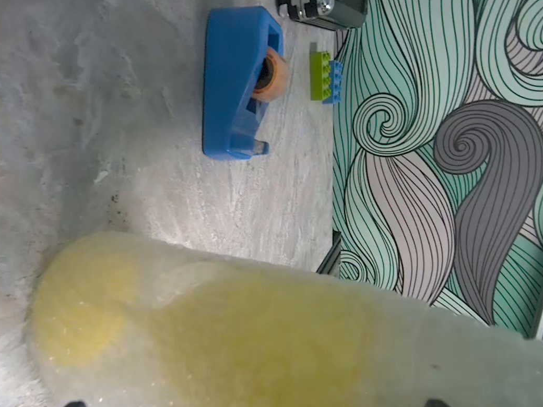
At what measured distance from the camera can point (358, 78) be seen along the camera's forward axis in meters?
0.700

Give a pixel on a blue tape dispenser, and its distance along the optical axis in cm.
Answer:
(231, 73), 29.5 cm

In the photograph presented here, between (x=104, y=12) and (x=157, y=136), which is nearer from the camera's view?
(x=104, y=12)

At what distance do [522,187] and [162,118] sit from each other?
2.153 feet

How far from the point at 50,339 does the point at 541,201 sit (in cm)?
75.7

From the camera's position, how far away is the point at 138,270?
174 mm

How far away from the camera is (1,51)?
161 mm

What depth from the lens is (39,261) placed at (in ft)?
0.601

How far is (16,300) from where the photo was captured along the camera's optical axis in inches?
6.84

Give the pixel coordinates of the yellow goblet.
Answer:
[248,360]

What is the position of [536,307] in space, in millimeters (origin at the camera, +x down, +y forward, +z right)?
(188, 698, 510)

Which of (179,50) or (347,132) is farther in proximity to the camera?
(347,132)

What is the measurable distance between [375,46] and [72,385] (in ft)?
2.239

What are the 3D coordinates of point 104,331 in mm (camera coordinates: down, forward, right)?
(58, 163, -80)

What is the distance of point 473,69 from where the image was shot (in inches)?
24.66

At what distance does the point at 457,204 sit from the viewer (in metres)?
0.701

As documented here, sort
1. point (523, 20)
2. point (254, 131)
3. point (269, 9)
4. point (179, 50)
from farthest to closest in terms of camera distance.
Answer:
1. point (523, 20)
2. point (269, 9)
3. point (254, 131)
4. point (179, 50)

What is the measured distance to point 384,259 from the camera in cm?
79.0

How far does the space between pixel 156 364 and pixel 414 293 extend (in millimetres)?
748
